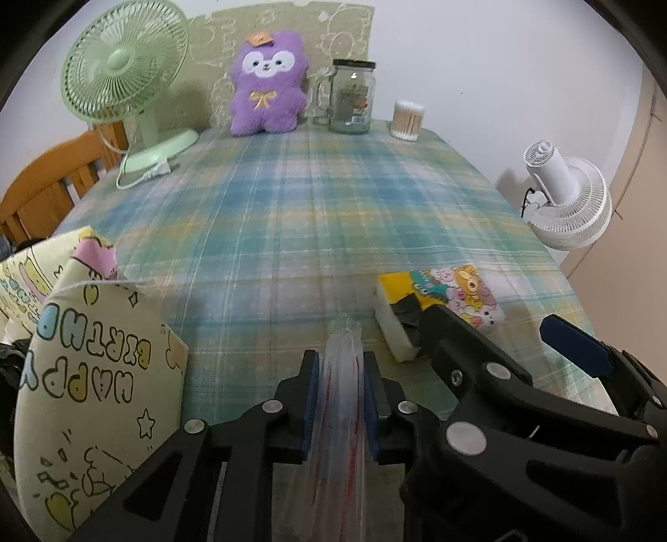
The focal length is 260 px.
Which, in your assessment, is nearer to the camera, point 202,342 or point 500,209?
point 202,342

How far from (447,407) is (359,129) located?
0.429 metres

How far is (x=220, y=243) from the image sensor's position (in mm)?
195

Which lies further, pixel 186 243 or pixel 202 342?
pixel 186 243

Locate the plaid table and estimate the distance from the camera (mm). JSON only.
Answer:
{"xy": [334, 200], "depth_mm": 241}

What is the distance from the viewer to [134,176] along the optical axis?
0.290 m

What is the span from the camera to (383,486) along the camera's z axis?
3.89 inches

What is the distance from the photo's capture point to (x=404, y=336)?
0.127 metres

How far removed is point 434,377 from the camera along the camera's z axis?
0.137 m

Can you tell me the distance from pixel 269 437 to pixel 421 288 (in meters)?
0.116

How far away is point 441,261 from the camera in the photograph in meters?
0.197

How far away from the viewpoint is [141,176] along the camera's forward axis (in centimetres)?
28.9

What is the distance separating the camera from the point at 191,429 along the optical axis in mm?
57

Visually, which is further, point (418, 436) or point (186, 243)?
point (186, 243)

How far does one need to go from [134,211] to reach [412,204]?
1.060 ft

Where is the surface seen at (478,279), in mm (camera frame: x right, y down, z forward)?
(96, -9, 154)

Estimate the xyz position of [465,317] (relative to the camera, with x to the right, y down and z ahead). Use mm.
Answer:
(75, 15, 135)

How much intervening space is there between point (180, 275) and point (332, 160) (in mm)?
237
